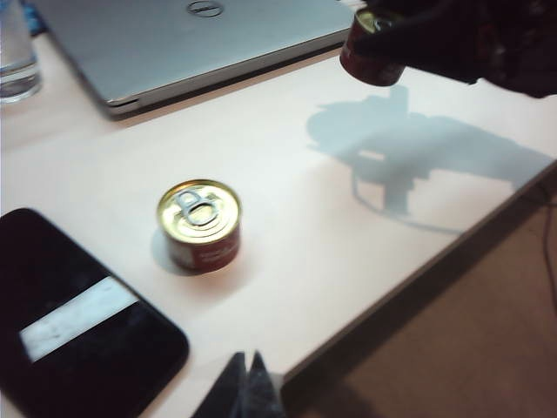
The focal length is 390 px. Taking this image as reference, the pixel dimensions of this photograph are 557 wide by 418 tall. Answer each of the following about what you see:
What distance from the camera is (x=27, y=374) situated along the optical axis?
0.210m

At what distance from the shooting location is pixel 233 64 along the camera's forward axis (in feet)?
1.285

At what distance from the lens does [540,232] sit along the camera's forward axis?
4.367 feet

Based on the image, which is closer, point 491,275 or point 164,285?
point 164,285

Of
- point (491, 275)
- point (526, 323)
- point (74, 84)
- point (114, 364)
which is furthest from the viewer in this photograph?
point (491, 275)

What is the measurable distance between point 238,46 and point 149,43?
0.089 metres

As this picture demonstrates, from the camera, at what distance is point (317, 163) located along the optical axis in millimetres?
344

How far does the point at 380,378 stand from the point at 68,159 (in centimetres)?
89.6

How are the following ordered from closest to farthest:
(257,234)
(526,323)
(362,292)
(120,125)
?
(362,292)
(257,234)
(120,125)
(526,323)

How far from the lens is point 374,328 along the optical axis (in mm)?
1056

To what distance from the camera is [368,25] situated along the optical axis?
29.0cm

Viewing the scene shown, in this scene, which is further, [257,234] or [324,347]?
[257,234]

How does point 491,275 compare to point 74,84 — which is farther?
point 491,275

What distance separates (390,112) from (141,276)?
282 millimetres

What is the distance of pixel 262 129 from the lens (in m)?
0.366

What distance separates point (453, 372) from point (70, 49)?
41.28 inches

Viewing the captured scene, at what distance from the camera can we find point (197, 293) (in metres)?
0.258

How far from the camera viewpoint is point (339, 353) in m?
1.006

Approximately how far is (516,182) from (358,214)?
6.09 inches

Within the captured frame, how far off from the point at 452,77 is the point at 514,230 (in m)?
1.253

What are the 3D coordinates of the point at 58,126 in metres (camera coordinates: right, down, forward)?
(-0.196, -0.072, 0.343)

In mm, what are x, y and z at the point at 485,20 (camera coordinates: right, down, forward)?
(116, -110, 231)

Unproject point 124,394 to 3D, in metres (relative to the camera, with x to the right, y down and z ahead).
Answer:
(-0.085, 0.097, 0.209)
